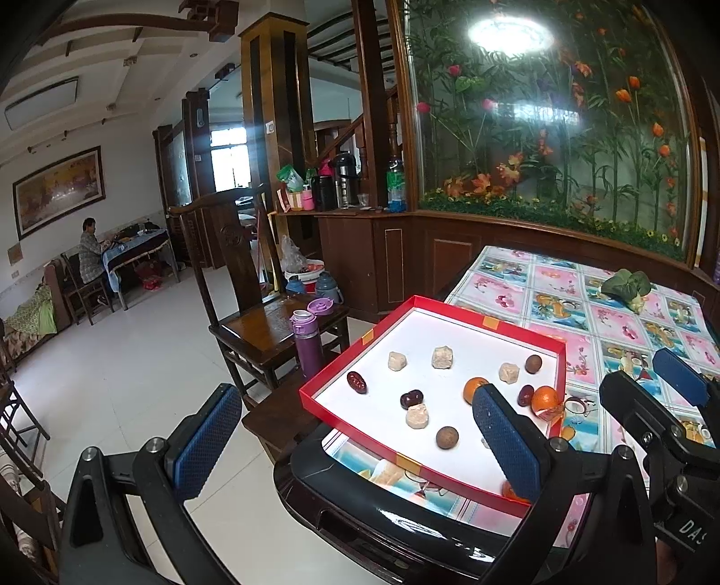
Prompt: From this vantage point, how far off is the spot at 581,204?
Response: approx. 1.036 metres

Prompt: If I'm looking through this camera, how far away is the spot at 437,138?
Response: approx. 1.345 metres

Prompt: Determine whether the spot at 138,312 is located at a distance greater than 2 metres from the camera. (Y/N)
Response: Y

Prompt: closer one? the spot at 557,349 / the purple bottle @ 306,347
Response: the spot at 557,349

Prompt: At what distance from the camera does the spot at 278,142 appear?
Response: approx. 1.777 metres

